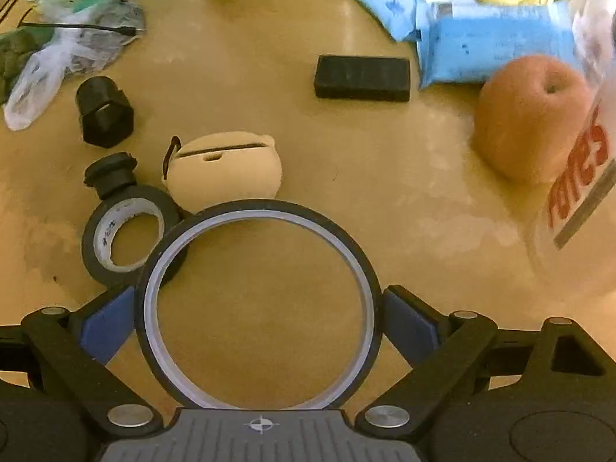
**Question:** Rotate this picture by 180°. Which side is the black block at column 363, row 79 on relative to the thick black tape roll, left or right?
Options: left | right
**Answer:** left

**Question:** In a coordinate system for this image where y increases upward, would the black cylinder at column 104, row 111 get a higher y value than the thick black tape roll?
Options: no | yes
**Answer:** yes

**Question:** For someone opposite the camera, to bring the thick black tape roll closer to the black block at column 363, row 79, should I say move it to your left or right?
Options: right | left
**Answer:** left

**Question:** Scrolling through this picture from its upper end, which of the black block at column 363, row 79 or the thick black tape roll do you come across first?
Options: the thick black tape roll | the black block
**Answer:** the black block

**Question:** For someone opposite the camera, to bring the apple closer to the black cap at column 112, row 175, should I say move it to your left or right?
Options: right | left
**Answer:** right

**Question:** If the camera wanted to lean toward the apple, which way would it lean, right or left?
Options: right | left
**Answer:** right

